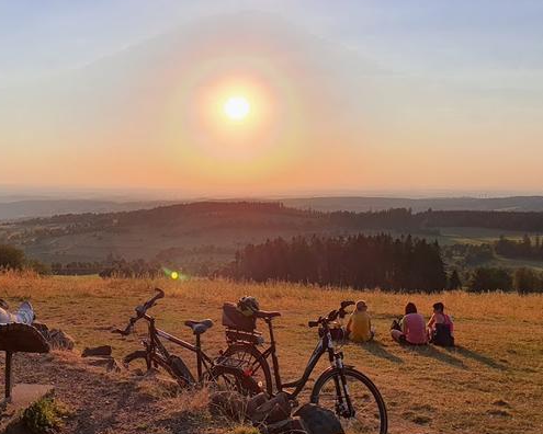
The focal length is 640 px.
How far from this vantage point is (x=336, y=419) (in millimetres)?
5757

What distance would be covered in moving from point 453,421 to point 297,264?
6066 centimetres

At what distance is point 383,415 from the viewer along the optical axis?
20.7 ft

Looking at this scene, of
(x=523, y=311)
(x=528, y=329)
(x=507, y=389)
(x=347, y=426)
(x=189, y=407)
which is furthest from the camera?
(x=523, y=311)

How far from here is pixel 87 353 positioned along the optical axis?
30.9ft

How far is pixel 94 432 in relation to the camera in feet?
16.7

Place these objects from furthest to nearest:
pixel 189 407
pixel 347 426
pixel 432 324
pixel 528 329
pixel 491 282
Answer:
pixel 491 282 > pixel 528 329 > pixel 432 324 > pixel 347 426 > pixel 189 407

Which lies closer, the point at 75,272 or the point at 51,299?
the point at 51,299

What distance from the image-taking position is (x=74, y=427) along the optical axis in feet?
16.9

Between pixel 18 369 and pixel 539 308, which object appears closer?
pixel 18 369

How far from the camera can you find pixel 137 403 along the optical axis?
591 centimetres

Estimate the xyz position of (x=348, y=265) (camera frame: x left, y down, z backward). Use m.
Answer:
(-7.91, 5.06, -67.80)

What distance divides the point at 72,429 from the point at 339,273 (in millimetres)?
63358

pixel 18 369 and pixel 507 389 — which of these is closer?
pixel 18 369

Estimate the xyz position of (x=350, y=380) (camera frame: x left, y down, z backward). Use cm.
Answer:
(-82, 173, -693)

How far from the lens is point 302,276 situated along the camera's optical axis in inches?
2575

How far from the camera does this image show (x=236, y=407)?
219 inches

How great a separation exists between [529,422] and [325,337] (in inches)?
133

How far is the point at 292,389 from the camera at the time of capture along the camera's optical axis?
746 centimetres

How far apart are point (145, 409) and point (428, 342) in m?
9.07

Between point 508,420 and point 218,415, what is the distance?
4.54m

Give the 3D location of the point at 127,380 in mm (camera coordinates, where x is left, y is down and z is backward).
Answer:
(1510, 1722, -6732)

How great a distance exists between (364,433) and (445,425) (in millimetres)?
1685
